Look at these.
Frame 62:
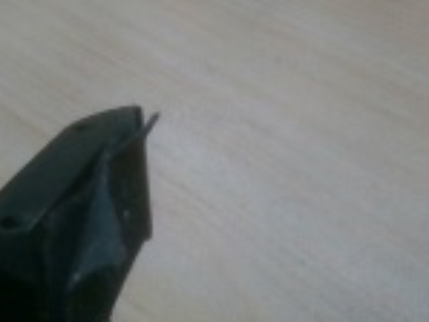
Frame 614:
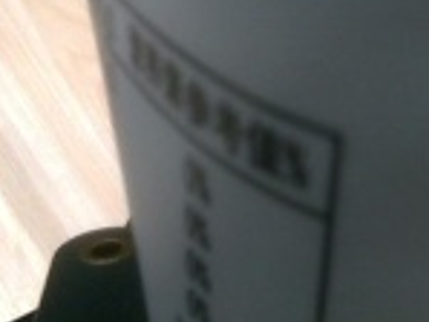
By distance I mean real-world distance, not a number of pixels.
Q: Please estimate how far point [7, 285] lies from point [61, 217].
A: 3.4 centimeters
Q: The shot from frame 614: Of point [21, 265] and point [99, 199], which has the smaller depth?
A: Point [21, 265]
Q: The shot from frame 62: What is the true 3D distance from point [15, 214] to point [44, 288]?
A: 0.9 centimeters
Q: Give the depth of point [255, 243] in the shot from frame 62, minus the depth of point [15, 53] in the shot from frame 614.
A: -14.3 centimeters
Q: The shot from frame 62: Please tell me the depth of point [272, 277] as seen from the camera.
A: 14.1 centimeters
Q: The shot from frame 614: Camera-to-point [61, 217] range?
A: 23.3 centimeters
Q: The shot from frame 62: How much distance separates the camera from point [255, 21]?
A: 18.4 centimeters
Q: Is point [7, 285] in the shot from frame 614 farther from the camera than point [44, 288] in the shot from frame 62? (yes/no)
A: Yes
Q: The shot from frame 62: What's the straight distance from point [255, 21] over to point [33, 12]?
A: 7.2 centimeters
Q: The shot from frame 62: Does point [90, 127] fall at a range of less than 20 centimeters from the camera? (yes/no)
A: Yes
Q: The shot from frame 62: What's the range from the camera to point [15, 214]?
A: 7.1 centimeters
